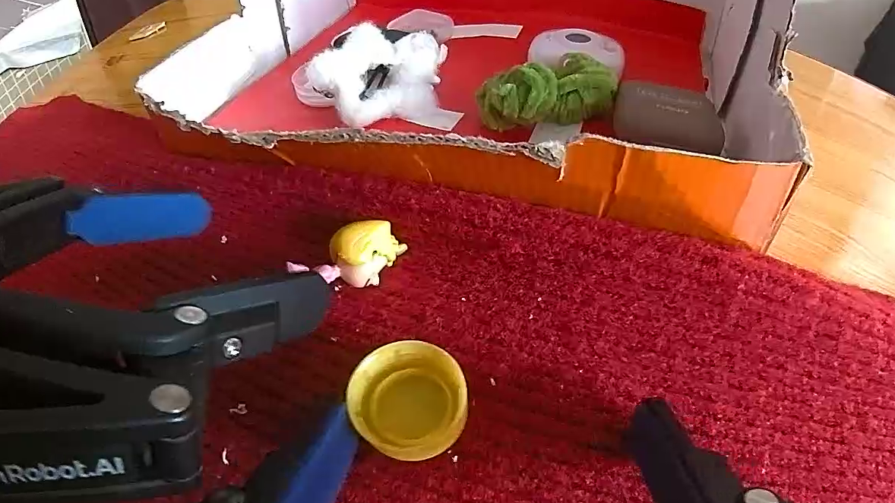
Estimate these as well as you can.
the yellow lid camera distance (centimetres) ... 11.5
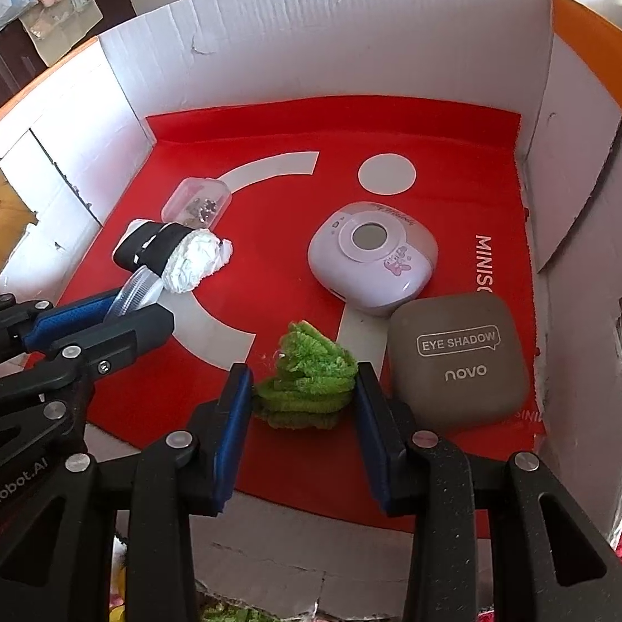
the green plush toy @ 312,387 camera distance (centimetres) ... 10.3
